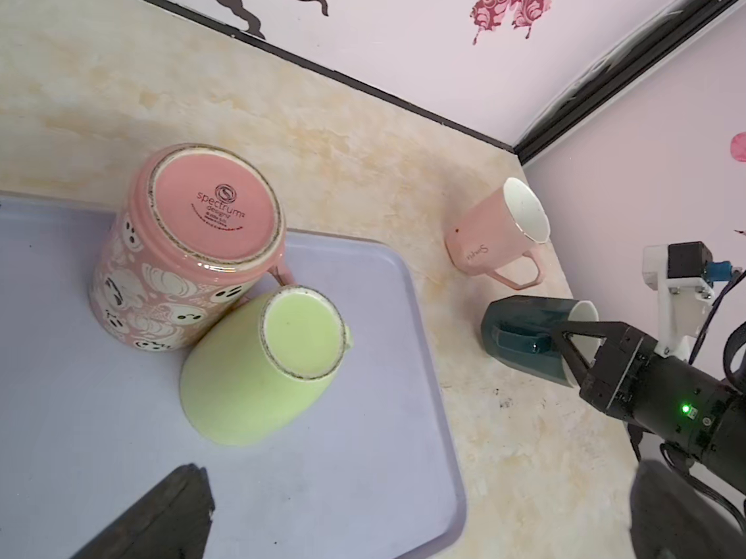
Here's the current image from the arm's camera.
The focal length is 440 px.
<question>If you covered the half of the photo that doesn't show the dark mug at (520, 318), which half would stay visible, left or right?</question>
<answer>right</answer>
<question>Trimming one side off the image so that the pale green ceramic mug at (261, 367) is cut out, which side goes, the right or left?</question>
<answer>left</answer>
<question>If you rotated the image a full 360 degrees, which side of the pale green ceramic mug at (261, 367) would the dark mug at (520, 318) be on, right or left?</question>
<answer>right</answer>
